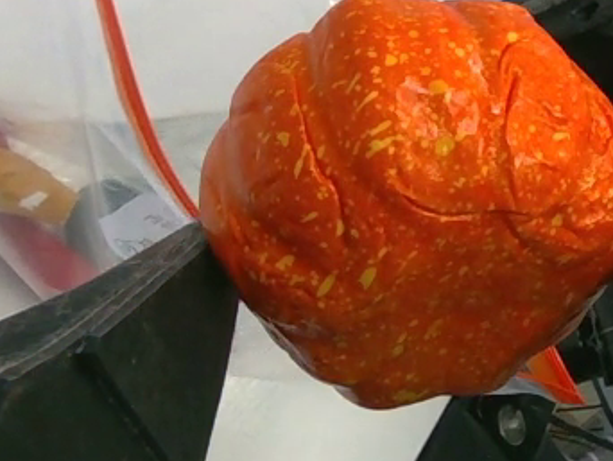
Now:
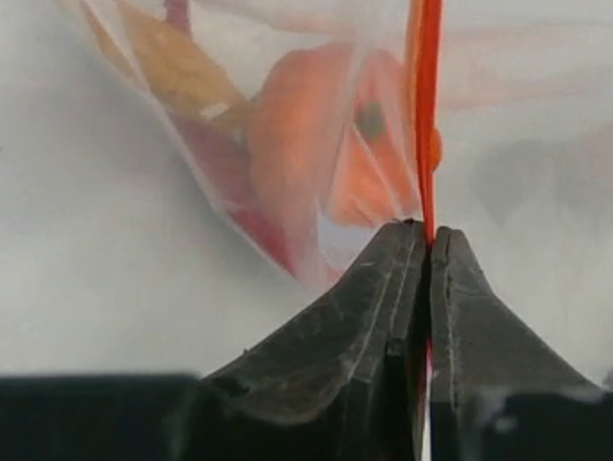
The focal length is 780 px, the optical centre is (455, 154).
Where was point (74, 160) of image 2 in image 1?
out of view
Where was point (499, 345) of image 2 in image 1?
on the gripper
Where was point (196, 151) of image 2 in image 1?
[19, 240]
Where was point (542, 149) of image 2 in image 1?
hidden
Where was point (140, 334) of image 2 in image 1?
out of view
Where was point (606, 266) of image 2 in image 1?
hidden
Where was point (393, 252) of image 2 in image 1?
on the gripper
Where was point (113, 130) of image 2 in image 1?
out of view
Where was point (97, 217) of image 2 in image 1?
out of view
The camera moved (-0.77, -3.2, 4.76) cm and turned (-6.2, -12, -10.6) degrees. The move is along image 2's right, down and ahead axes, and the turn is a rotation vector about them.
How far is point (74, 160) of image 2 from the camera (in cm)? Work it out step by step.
Match in image 1: out of view, so can't triangulate
Estimated depth ~ 33.8 cm
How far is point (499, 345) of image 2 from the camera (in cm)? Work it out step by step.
Match in image 1: it moves with the camera, so can't triangulate
Estimated depth ~ 8.7 cm
